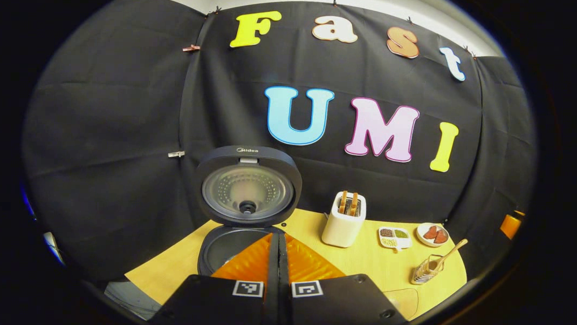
### Need depth of the spot at pixel (203, 80) from the camera. Use a full sentence.
Relative to the camera, the spot at pixel (203, 80) sits at a depth of 83.7cm.

### Camera distance of the spot at pixel (256, 124)? Use a full sentence.
The image puts the spot at pixel (256, 124) at a depth of 85.5cm.

### What is the distance between the camera and the spot at pixel (258, 147)? Use a full sentence.
The distance between the lens and the spot at pixel (258, 147) is 31.7cm.

### What's the camera's distance to the spot at pixel (414, 205)? Use a full sentence.
The range from the camera to the spot at pixel (414, 205) is 76.1cm.

### Distance, the spot at pixel (258, 147) to the spot at pixel (406, 55)? Use a full sentence.
As the crow flies, the spot at pixel (258, 147) to the spot at pixel (406, 55) is 94.3cm.

### How much is the distance from the spot at pixel (414, 205) to the spot at pixel (256, 124)? Use a full sentence.
The direct distance between the spot at pixel (414, 205) and the spot at pixel (256, 124) works out to 100.3cm.

### Give me the depth of the spot at pixel (198, 171). Use a full sentence.
From where the picture was taken, the spot at pixel (198, 171) is about 30.1cm away.

